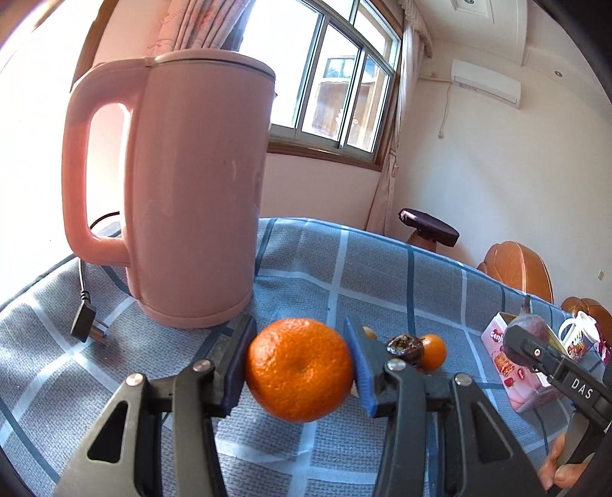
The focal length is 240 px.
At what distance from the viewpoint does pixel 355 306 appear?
0.877 ft

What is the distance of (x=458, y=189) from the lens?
6.290 ft

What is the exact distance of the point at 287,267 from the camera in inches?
11.43

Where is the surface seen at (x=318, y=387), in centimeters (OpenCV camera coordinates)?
(0.7, 4.6, 7.8)

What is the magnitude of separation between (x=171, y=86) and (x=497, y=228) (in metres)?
2.662

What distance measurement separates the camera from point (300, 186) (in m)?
1.387

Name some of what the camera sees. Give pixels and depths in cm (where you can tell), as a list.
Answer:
- blue checked tablecloth (382,275): 29.5 cm
- round orange mandarin (298,369): 8.2 cm
- kumquat (434,351): 18.9 cm
- tall pink kettle (191,190): 14.6 cm
- mug (579,337)
- beet (529,325)

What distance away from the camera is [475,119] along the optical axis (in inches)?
60.16

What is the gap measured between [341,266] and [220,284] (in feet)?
0.520

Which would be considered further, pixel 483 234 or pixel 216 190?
pixel 483 234

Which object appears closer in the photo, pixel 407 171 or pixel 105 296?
pixel 105 296

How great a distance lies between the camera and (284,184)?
127.3 centimetres

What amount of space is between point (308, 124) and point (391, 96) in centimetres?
116.2

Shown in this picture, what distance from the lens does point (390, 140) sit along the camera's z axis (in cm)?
195.1

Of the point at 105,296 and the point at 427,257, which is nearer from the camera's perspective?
the point at 105,296

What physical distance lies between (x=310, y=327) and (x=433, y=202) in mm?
2571

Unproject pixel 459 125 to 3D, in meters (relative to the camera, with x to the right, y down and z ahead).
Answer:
(1.651, -1.398, 1.672)

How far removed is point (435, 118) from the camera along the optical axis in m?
1.810
